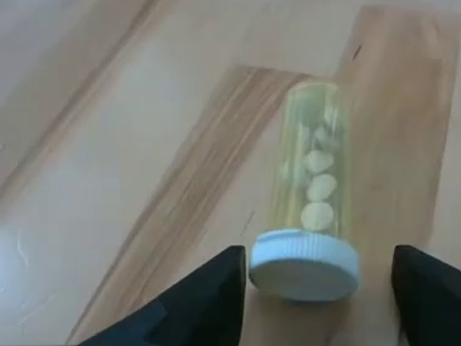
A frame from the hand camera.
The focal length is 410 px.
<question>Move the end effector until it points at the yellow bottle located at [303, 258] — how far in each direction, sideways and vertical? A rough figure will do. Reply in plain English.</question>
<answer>In the wrist camera view, aligning the jaws with the yellow bottle located at [303, 258] takes a move of 0.01 meters to the left and 0.01 meters up.</answer>
